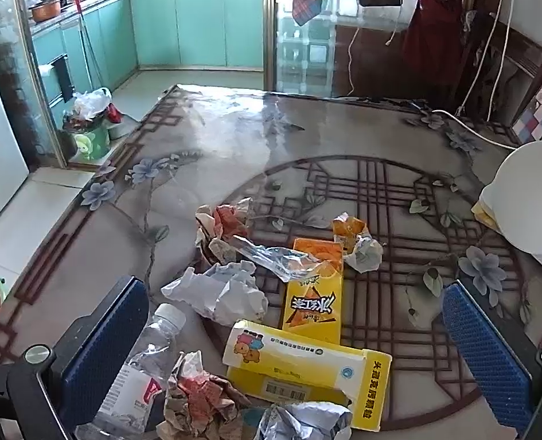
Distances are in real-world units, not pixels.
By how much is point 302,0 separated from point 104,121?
52.98 inches

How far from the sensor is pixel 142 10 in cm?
240.1

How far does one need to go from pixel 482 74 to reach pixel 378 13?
41.0cm

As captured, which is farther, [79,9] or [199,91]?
[79,9]

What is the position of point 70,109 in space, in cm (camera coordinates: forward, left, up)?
(172.7, 116.6, 59.3)

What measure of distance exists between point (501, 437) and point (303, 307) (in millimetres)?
261

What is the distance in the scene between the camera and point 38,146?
1.787m

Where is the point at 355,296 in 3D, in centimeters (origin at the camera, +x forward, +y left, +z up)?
(39.5, -9.6, -9.0)

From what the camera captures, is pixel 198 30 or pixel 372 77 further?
pixel 198 30

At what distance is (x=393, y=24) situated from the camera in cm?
102.1

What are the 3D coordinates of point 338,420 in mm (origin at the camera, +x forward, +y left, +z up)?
(236, -49, -155)

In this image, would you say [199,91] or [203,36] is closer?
[199,91]

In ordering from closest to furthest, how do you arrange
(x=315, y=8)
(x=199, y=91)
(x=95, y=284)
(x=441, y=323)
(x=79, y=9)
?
(x=441, y=323) < (x=95, y=284) < (x=199, y=91) < (x=315, y=8) < (x=79, y=9)

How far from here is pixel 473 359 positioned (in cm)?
8.4

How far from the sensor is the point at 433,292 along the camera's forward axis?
39.3 cm

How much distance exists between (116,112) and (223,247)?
6.513ft

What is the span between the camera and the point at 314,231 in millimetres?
470

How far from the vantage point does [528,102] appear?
61.3cm

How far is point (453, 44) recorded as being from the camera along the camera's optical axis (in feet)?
3.098

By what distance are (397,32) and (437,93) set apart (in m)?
0.264

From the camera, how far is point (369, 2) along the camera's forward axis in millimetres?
937

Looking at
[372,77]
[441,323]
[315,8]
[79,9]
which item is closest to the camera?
[441,323]

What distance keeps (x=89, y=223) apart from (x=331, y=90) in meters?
1.066
